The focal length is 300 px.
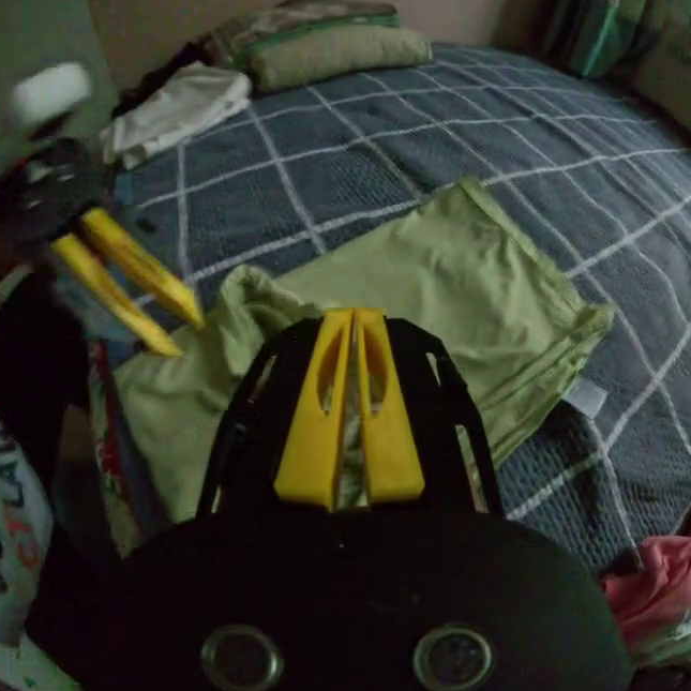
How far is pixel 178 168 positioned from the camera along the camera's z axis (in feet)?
1.77

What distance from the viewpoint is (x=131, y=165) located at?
0.54m

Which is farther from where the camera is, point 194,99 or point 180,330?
point 194,99

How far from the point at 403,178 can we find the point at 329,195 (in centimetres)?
14.5

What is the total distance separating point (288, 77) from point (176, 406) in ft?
2.95

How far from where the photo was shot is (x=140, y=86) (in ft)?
2.35

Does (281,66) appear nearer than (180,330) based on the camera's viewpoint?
No

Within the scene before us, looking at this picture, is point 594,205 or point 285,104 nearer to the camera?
point 594,205

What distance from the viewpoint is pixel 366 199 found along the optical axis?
47.6 cm

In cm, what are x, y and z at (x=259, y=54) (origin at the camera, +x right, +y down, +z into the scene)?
(-26.9, -81.9, 59.3)

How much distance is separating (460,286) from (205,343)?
352 millimetres

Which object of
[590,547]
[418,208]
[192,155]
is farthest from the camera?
[192,155]

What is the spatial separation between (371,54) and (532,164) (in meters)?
0.65

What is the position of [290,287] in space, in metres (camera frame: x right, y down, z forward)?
(-0.076, -0.078, 0.408)

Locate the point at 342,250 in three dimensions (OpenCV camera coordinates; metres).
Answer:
(-0.006, -0.140, 0.433)

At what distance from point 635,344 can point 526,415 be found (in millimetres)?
278

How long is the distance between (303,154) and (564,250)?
540mm

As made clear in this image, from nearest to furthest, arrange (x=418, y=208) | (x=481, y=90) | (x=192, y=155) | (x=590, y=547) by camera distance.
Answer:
(x=590, y=547)
(x=418, y=208)
(x=192, y=155)
(x=481, y=90)

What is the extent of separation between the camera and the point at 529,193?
47.8 centimetres

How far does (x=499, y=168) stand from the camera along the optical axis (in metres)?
0.51

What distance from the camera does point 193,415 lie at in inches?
13.05

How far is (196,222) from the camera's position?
18.42 inches

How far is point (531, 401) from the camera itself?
316mm
